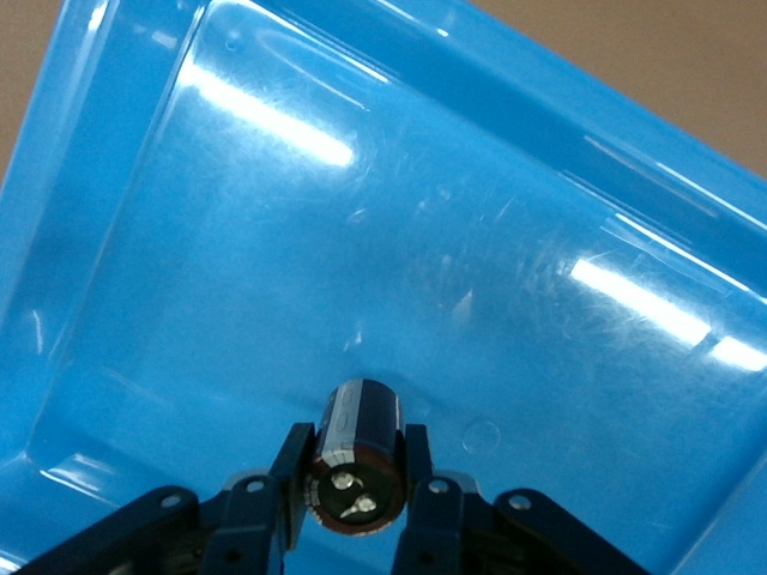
**Question:** The capacitor less wide than 1 cm? Yes or no?
**Answer:** no

**Question:** longest dimension the capacitor
Answer in a sentence.
**Answer:** I make the capacitor about 4.7 cm.

**Question:** Roughly how far is the blue tray near <270, 203> from the capacitor near <355, 478> in the actual scene? Tell me briefly.
**Answer:** Looks like 10.5 cm.

**Question:** Depth to the blue tray, please. Tell me briefly.
**Answer:** Estimated at 17.7 cm.

